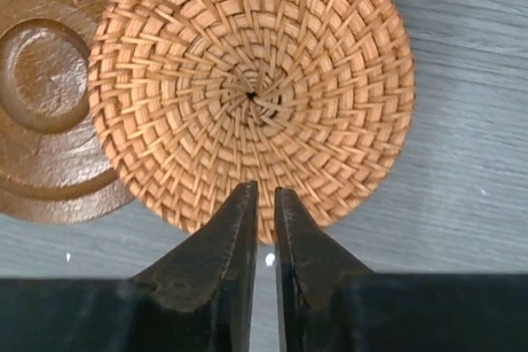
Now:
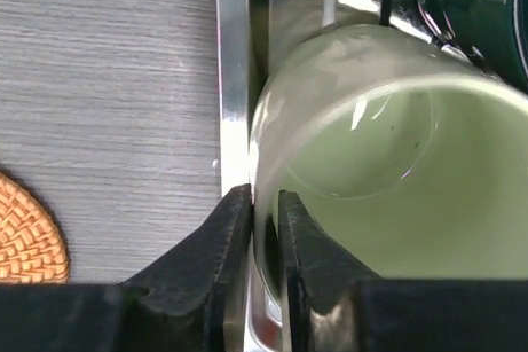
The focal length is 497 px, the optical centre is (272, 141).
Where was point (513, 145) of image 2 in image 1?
out of view
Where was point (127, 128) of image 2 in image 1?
out of view
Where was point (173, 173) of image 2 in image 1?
out of view
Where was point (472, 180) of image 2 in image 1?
out of view
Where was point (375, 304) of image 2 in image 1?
on the gripper
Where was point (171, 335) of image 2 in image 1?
on the gripper
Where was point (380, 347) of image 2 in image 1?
on the gripper
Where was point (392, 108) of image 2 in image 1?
out of view
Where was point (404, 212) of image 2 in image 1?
out of view
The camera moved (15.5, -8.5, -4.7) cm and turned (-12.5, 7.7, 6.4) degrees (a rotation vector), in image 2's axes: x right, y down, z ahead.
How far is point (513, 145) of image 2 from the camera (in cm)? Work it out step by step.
In image 1: out of view, so can't triangulate
Depth ≈ 14.6 cm
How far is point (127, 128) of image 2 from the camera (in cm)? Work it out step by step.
In image 1: out of view, so can't triangulate
Depth ≈ 21.1 cm
